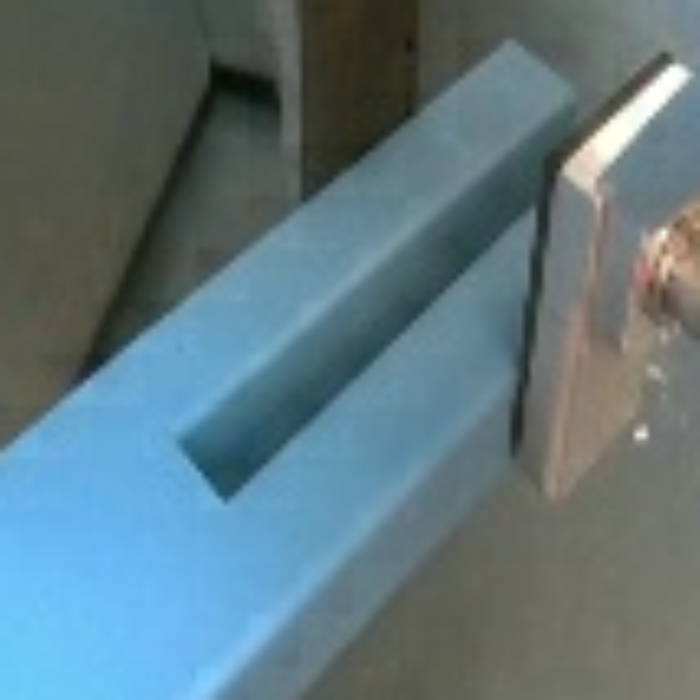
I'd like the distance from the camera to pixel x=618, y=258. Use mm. Approx. 120 millimeters.
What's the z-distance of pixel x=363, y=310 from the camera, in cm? Approx. 15.5 centimeters.
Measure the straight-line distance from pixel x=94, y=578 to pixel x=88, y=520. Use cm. Approx. 0.7 centimeters.
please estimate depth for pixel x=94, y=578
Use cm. Approx. 12.6 centimeters.
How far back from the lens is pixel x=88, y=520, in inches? Approx. 5.1 inches.
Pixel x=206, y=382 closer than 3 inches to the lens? No.
